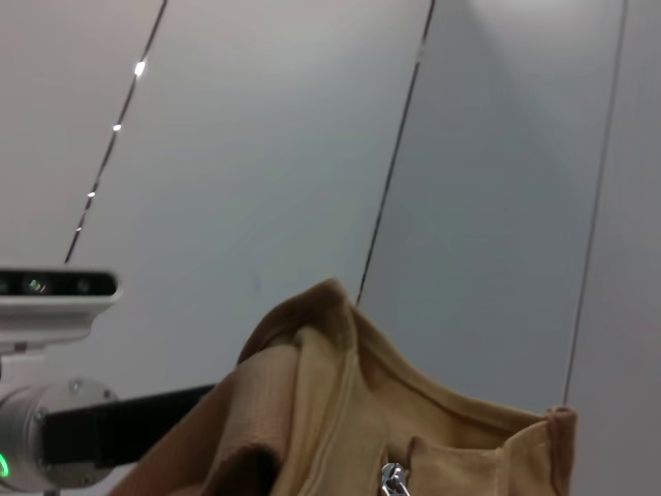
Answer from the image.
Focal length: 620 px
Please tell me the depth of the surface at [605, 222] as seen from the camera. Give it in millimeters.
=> About 580 millimeters.
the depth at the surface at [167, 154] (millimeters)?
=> About 821 millimeters.
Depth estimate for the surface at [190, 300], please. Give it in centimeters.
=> About 82.5 centimeters.
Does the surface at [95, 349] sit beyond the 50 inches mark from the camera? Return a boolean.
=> False
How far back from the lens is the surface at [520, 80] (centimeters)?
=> About 75.7 centimeters.
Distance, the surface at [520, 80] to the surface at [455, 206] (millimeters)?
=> About 167 millimeters.
